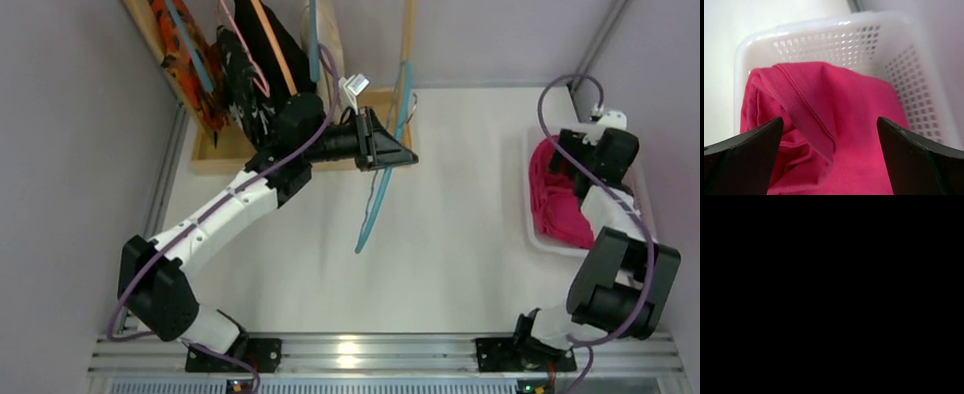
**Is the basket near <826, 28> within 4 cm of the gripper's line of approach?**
Yes

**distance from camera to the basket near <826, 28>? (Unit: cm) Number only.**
23.1

